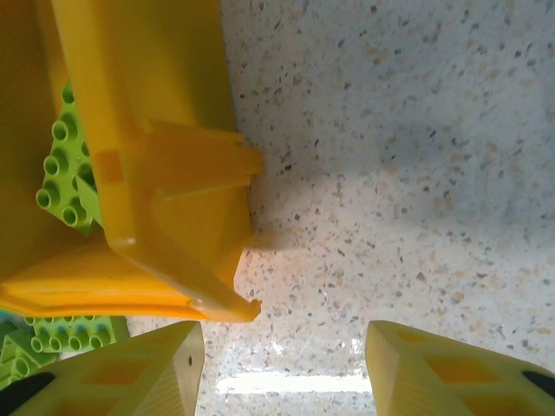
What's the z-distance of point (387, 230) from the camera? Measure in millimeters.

Its depth is about 127 mm.

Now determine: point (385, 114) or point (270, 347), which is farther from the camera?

It's point (270, 347).

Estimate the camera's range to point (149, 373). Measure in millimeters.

Around 63 mm.

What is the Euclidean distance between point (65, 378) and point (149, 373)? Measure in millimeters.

I'd say 15 mm.

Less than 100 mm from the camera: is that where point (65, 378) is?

yes

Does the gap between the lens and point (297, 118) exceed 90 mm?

yes

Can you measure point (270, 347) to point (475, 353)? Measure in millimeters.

Estimated: 100 mm.

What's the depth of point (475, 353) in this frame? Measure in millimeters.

The depth is 70 mm.

